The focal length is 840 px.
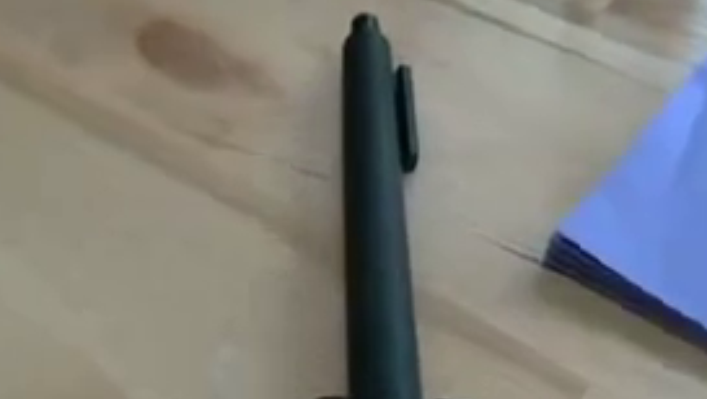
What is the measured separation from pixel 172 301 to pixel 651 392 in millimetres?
74

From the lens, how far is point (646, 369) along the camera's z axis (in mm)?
128

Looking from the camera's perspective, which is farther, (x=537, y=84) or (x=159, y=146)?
(x=537, y=84)

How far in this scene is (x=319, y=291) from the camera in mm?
134

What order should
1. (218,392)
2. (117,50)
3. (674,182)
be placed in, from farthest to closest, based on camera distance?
(117,50), (674,182), (218,392)

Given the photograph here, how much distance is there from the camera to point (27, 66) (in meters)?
0.173

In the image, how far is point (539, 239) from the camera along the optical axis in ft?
0.480

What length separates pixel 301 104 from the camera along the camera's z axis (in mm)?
169

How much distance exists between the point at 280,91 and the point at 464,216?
4.7 cm

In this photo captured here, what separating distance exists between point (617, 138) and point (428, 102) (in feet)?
0.122

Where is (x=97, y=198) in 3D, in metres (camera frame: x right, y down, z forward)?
(-0.045, 0.000, 0.146)

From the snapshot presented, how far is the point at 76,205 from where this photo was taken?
145mm

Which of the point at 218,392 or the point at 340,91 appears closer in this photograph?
the point at 218,392

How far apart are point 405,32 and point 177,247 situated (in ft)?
0.255

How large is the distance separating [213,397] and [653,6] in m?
0.143

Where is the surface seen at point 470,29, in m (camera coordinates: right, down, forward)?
(0.025, -0.037, 0.192)

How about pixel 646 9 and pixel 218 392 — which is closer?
pixel 218 392

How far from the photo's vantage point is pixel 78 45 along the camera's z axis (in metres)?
0.179

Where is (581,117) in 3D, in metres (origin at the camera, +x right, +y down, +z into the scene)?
(0.045, -0.016, 0.172)

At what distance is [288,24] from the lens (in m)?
0.189

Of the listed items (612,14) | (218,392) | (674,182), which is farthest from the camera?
(612,14)

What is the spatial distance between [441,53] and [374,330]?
0.282 feet

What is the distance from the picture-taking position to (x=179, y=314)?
0.129m
